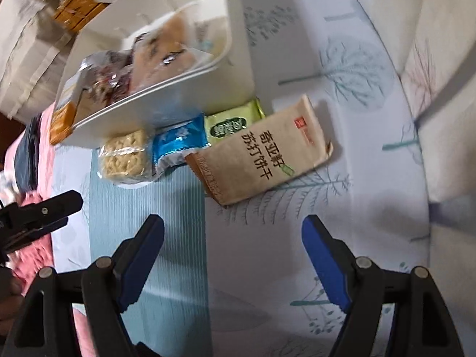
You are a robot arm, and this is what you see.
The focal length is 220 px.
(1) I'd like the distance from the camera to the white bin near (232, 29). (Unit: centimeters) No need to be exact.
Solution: approximately 16 centimeters
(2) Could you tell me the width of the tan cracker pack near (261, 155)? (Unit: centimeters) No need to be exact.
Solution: approximately 6 centimeters
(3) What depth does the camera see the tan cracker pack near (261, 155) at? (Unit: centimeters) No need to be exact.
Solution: approximately 19 centimeters
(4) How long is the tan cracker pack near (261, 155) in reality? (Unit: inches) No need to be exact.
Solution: approximately 5 inches
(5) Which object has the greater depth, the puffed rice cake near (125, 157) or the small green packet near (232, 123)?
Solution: the puffed rice cake
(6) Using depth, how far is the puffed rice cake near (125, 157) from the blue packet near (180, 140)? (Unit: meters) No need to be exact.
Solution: approximately 0.08 meters
